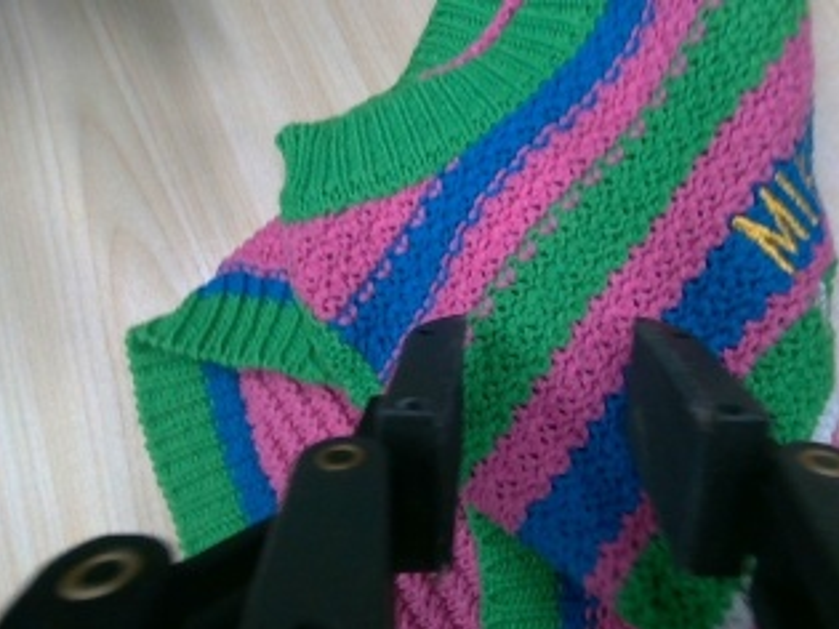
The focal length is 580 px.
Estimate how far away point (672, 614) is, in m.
0.090
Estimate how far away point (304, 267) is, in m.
0.125
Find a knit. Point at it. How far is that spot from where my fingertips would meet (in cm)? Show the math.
Where the fingertips would meet: pixel (535, 353), depth ≈ 11.2 cm
Knit: pixel (563, 193), depth ≈ 11.6 cm
Forward = object depth - fingertip depth = 11.6 - 11.2 = 0.4 cm
Right of the fingertips ≈ 0.6 cm
Down from the fingertips ≈ -3.2 cm
Distance = sqrt(forward^2 + right^2 + down^2) = sqrt(0.4^2 + 0.6^2 + (-3.2)^2) = 3.3 cm
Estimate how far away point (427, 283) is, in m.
0.118
